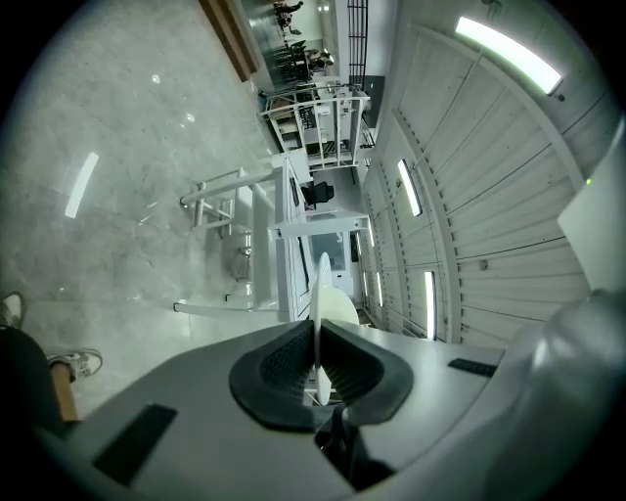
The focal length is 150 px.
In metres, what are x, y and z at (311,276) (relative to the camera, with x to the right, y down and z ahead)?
(-0.013, 0.146, 0.785)

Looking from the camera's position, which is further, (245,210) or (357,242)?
(357,242)

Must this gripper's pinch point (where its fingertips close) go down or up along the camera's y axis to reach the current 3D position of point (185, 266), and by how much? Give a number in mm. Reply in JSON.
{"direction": "down", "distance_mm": 59}

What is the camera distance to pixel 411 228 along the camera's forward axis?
2943 mm

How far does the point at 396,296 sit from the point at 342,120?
455.9 cm

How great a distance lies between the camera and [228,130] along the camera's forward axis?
1209 millimetres

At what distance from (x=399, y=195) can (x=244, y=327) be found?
12.821 feet

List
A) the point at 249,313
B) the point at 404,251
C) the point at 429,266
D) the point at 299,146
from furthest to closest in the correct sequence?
the point at 404,251 → the point at 299,146 → the point at 429,266 → the point at 249,313

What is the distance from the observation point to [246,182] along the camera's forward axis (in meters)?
0.696

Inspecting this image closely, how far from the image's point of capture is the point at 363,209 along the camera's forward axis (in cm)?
395.0

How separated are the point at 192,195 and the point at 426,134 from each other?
10.927ft

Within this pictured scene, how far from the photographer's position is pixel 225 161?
1.201 m

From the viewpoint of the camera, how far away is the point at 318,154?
3.401m

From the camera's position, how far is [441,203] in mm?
1902

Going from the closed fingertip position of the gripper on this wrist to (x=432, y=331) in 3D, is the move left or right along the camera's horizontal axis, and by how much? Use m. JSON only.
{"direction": "right", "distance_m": 1.929}

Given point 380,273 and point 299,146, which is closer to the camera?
point 299,146

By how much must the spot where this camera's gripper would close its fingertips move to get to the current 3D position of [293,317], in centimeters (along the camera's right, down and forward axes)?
(-8.2, 20.0, 40.6)

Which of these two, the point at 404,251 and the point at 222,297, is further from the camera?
the point at 404,251

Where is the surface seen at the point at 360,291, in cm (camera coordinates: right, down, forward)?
(143.6, 129.7, 436.9)

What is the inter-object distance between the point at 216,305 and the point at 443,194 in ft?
10.686

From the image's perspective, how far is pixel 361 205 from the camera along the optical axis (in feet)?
12.967

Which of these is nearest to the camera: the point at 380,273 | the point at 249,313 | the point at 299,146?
the point at 249,313

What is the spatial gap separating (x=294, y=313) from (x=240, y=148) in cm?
188.3

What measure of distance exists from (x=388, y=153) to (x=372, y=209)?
1582 mm

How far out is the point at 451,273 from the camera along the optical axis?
5.713 ft

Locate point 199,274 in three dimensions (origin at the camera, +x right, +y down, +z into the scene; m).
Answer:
(-0.809, 0.178, 0.881)

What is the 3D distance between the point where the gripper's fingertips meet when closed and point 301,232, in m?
0.247
